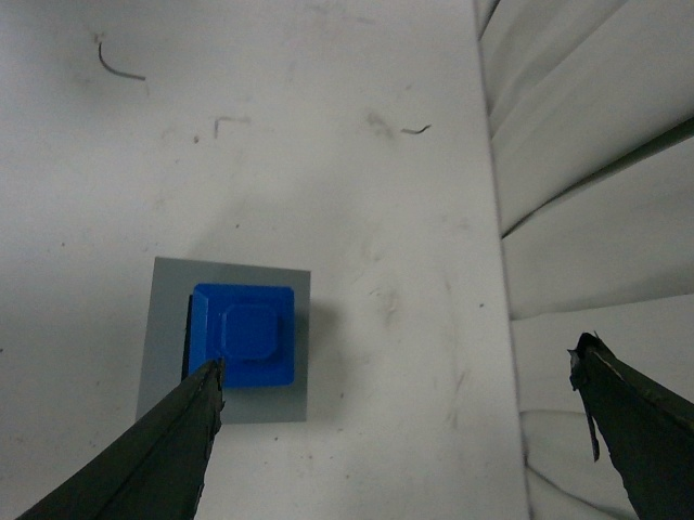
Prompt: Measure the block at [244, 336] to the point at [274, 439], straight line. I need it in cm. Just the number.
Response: 17.0

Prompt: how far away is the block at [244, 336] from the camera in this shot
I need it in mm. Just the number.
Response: 175

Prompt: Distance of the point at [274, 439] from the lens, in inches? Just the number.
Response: 12.4

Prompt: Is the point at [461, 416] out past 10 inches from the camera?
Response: yes

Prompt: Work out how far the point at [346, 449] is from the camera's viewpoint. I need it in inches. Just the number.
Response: 13.0

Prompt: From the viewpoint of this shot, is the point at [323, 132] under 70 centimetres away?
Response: yes

